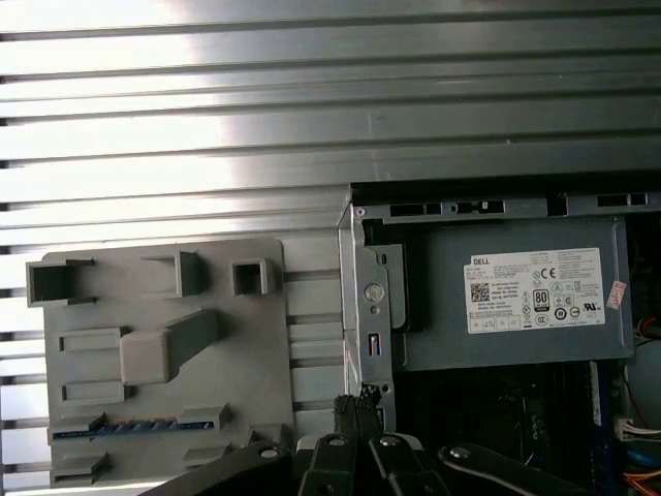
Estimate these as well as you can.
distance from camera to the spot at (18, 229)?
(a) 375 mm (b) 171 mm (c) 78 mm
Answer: a
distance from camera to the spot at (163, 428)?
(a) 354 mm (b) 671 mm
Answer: a
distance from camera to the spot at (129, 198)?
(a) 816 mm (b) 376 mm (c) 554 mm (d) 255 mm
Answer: b
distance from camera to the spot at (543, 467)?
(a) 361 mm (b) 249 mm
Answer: a
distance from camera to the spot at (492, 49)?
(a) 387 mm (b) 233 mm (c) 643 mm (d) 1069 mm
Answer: a
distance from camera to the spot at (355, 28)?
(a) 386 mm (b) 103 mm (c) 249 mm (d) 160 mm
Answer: a
